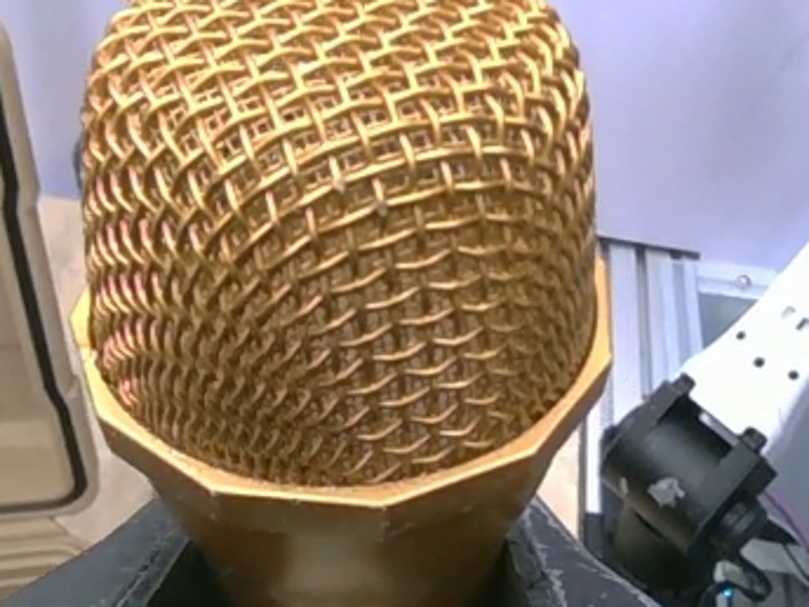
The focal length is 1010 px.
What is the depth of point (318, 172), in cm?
8.1
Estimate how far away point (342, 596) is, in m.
0.104
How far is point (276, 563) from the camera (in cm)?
10.0
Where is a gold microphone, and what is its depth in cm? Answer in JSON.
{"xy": [342, 314], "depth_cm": 8.4}
